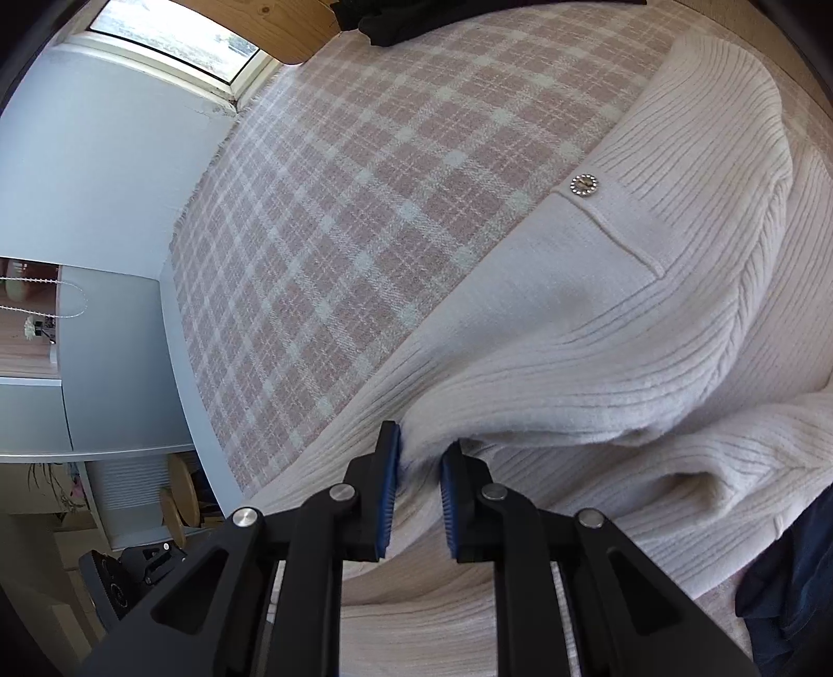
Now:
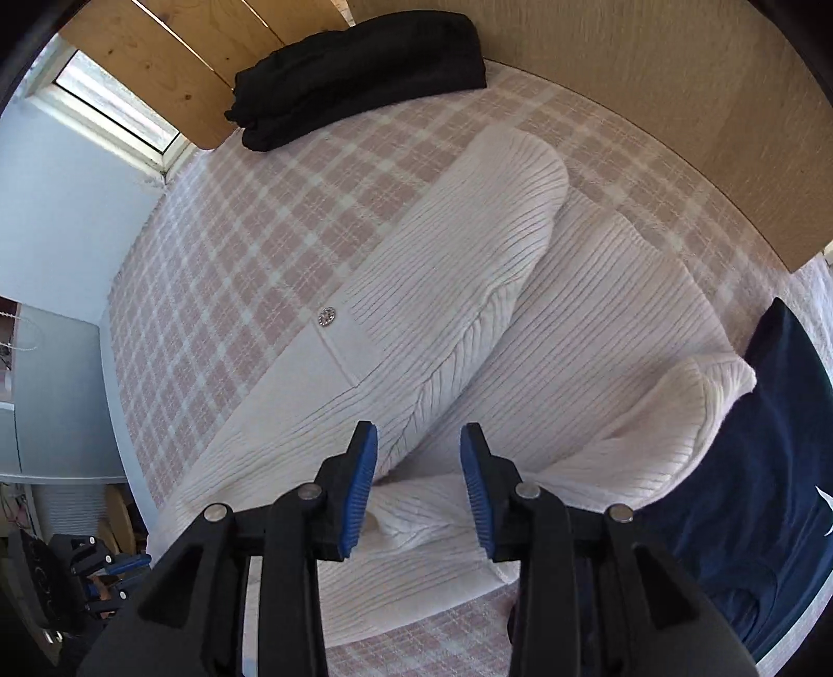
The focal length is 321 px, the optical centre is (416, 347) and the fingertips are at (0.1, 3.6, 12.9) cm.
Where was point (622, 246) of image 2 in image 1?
[820, 178]
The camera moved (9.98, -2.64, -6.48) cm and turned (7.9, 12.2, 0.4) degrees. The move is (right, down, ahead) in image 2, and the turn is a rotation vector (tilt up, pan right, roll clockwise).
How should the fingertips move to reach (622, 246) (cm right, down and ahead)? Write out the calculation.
Same point in image 1: (820, 178)
Lens distortion: too large to triangulate
Depth by eye ≈ 15.6 cm
Right of the camera ≈ 12.4 cm
Down from the camera ≈ -6.1 cm
From the fingertips = (right, down, depth) - fingertips = (12.4, -6.1, 15.6) - (0.1, 3.6, 12.9) = (12.3, -9.7, 2.7) cm
Would closing now pinch that exact spot? no
